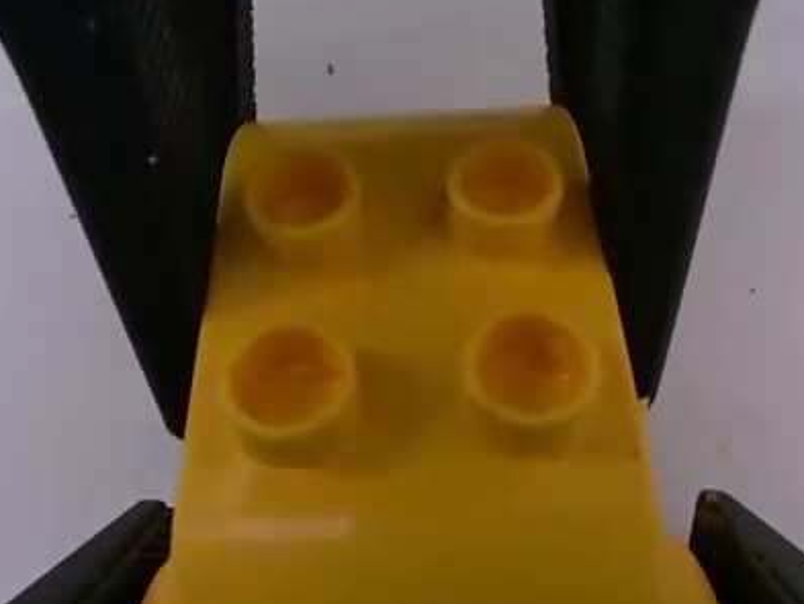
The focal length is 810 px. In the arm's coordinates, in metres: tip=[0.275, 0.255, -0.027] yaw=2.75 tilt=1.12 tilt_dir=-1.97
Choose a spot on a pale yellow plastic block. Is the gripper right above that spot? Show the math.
Pale yellow plastic block: pixel (418, 541)
Going straight down, the gripper lands at: (429, 543)
Error right in the image ~ -0.001 m
Error up in the image ~ -0.013 m
Image right, in the arm's axes = (cos(yaw), sin(yaw)) = (cos(2.75), sin(2.75)) = (-0.924, 0.382)
Image up, in the arm's axes = (-sin(yaw), cos(yaw)) = (-0.382, -0.924)
Move = error right * image right + error up * image up = -0.001 * (-0.924, 0.382) + (-0.013) * (-0.382, -0.924) = (0.006, 0.012) m
New position = tip + move = (0.275, 0.255) + (0.006, 0.012) = (0.281, 0.267) m
Length of the move = sqrt(0.006**2 + 0.012**2) = 0.013 m
Lined up (within 0.02 m)? 0.013 < 0.02, so yes
